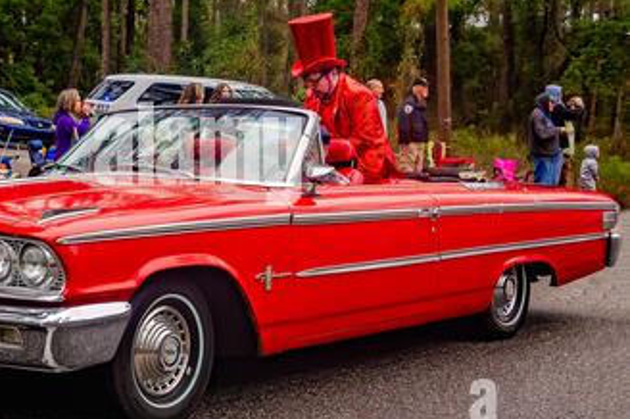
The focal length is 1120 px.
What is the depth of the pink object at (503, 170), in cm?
956.2
